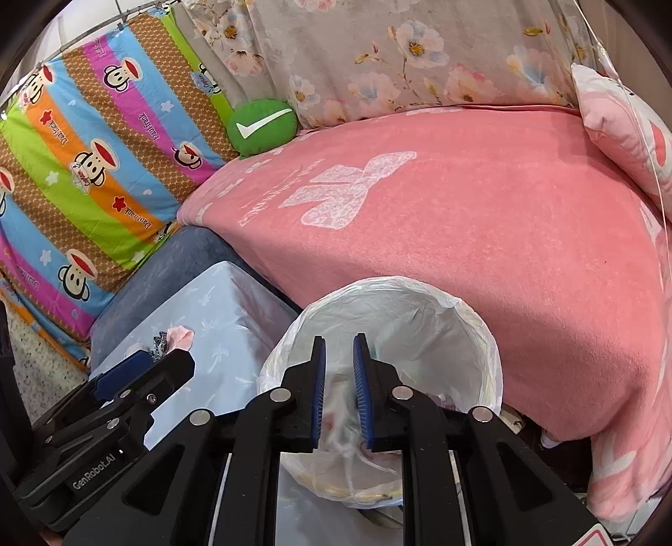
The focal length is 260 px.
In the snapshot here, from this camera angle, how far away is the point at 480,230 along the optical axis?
27.5cm

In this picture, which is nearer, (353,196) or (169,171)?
(353,196)

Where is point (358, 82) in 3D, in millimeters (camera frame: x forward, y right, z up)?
(739, 75, 724)

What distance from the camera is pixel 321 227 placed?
1.319 ft

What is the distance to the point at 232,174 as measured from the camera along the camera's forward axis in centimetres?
98.1

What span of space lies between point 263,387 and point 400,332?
0.671ft

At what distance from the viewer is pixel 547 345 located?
0.629ft

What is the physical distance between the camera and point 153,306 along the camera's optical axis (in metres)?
0.681

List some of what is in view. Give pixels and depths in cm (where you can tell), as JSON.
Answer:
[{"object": "green checkmark pillow", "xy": [262, 127], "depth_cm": 102.9}, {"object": "leopard band", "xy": [160, 339]}, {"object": "bin", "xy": [471, 319], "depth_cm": 23.2}, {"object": "pink blanket", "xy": [503, 235], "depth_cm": 25.5}, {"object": "pink cloth", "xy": [180, 336], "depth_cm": 41.9}, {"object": "blue cushion", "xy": [227, 303], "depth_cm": 44.1}]

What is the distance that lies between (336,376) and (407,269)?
0.195 meters

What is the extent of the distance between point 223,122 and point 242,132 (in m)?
0.139

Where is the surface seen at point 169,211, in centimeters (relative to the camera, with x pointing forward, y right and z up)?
(97.8, -76.7, 32.6)

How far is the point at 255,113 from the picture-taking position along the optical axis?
101.5 cm

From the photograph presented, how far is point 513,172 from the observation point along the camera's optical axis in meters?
0.315

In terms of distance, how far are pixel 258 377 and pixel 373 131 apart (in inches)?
28.18

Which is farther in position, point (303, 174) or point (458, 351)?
point (303, 174)

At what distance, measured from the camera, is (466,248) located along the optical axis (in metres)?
0.267

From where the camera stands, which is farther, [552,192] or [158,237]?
[158,237]
